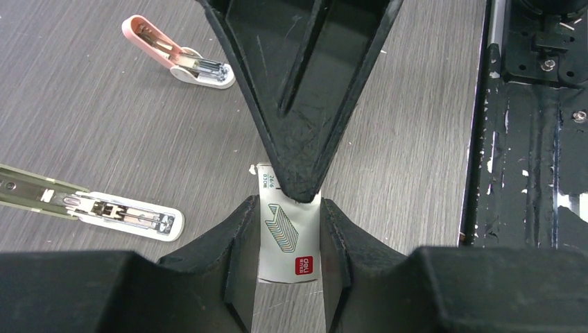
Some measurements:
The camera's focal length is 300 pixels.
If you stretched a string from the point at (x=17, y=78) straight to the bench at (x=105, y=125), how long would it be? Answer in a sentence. They're about 5.6 inches apart.
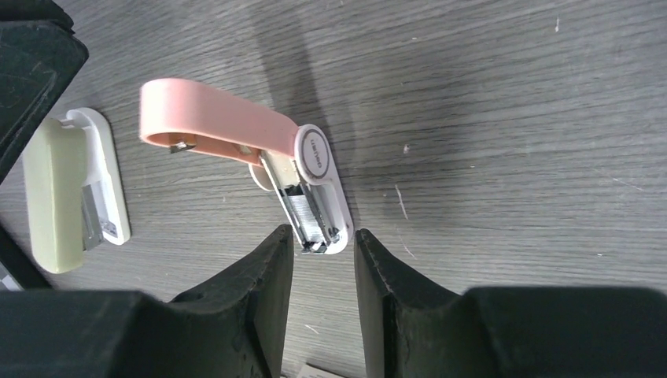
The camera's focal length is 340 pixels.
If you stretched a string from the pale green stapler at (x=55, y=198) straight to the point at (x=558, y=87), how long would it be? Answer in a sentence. They're about 10.1 inches apart.
